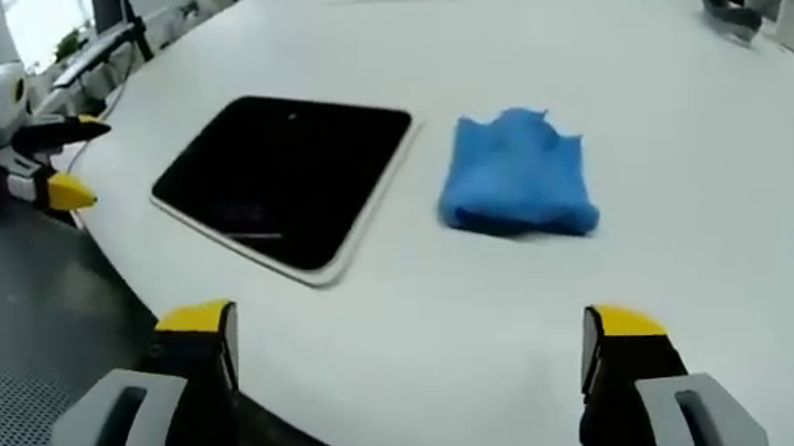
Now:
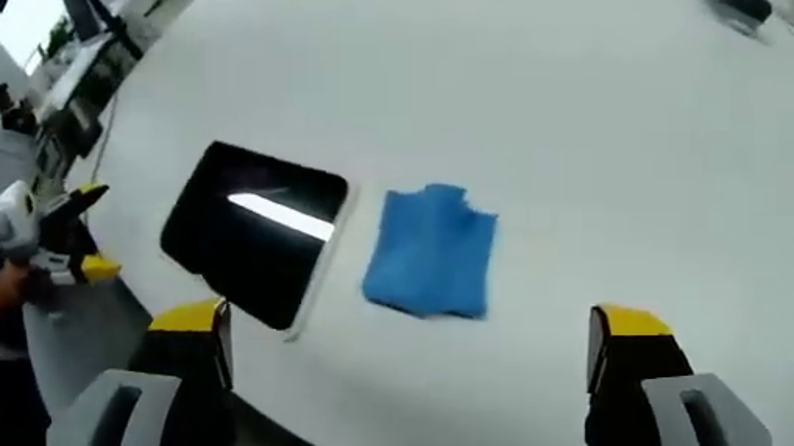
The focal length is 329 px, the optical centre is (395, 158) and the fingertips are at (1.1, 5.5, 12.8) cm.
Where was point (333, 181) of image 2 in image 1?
[392, 116]
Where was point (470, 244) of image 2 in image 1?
[561, 159]
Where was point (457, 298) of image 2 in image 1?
[565, 203]
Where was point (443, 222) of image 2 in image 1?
[529, 141]
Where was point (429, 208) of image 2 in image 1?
[510, 129]
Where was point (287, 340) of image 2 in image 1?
[325, 285]
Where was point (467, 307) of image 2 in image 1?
[578, 213]
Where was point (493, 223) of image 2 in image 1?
[579, 145]
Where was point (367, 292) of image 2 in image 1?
[446, 208]
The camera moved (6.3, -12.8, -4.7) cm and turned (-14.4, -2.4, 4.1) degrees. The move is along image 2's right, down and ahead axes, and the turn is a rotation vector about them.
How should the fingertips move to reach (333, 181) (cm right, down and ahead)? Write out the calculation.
In image 1: (392, 116)
Lens distortion: small
With the camera's turn undone = (392, 116) rotated by (14.4, 2.4, -4.1) degrees = (400, 27)
Shift in y = 27 − 181 = -154 px
Pixels from centre = 27 − 158 = -131 px
Depth = (focal length × move down − pixels from centre × move ahead) / shift = (329 × (-12.8) − (-131) × (-4.7)) / (-154) = (-4211.2 − 615.7) / (-154) = -4826.9 / (-154) = 31.3 cm
Right of the camera = (x − centre x) × depth / focal length = (333 − 395) × 31.3 / 329 = -5.9 cm
Down from the camera = (y − centre y) × depth / focal length = (181 − 158) × 31.3 / 329 = 2.2 cm
From the fingertips = (right, down, depth) − fingertips = (-5.9, 2.2, 31.3) − (1.1, 5.5, 12.8) = (-7.0, -3.3, 18.5) cm
Would the fingertips close on that exact spot? no
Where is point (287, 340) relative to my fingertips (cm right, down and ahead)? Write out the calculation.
In image 1: (325, 285)
Lens distortion: too large to triangulate
Depth by eye ≈ 24.6 cm
Right of the camera ≈ -9.4 cm
Down from the camera ≈ 16.1 cm
From the fingertips = (right, down, depth) − fingertips = (-9.4, 16.1, 24.6) − (1.1, 5.5, 12.8) = (-10.5, 10.6, 11.8) cm
Would the fingertips close on that exact spot? no
